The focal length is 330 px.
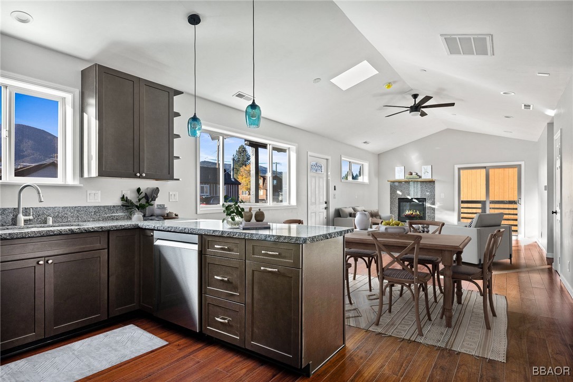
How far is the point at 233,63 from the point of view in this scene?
4094 mm

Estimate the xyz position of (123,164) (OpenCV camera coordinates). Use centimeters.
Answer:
(-170, -28, 342)

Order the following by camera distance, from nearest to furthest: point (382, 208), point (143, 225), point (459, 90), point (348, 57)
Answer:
1. point (143, 225)
2. point (348, 57)
3. point (459, 90)
4. point (382, 208)

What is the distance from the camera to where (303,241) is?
6.68 ft

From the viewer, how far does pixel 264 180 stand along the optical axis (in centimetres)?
642

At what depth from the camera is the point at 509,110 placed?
5.84 m

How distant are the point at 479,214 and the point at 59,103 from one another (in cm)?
575

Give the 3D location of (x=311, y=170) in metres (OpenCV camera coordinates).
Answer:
(0.57, -0.47, 7.60)

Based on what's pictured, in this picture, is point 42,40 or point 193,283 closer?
point 193,283

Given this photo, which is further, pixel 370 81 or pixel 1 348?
pixel 370 81

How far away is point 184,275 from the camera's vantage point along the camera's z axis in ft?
8.88

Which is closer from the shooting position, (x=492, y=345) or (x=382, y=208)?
(x=492, y=345)

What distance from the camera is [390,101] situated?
6934 mm

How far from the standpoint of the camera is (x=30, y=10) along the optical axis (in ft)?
8.89

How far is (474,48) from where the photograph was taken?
3488mm

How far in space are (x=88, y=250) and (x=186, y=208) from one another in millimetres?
1828

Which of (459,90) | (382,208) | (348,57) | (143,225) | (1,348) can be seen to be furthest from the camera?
(382,208)

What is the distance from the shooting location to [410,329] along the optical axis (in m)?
2.85

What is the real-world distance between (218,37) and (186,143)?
64.7 inches

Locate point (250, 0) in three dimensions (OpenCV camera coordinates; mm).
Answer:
(-332, -1775, 3045)

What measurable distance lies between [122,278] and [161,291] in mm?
455

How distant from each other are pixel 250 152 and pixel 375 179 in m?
6.19

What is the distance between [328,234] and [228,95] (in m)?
3.37
